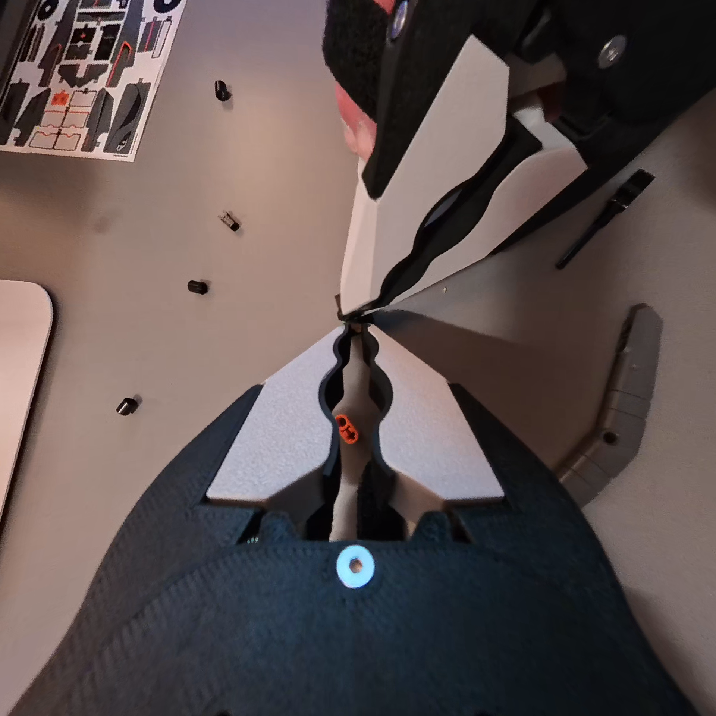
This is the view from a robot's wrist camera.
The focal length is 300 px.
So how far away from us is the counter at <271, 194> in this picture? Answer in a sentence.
The counter at <271, 194> is at a depth of 0.184 metres.
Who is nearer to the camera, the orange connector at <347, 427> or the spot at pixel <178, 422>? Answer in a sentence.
In the depth comparison of the orange connector at <347, 427> and the spot at pixel <178, 422>, the closer one is the orange connector at <347, 427>.
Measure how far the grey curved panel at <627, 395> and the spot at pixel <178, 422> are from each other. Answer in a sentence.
The grey curved panel at <627, 395> and the spot at pixel <178, 422> sit about 0.224 metres from each other.
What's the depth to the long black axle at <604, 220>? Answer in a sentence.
The estimated depth of the long black axle at <604, 220> from the camera is 0.140 metres.
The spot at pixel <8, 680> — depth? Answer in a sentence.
In this image, the depth of the spot at pixel <8, 680> is roughly 0.173 metres.
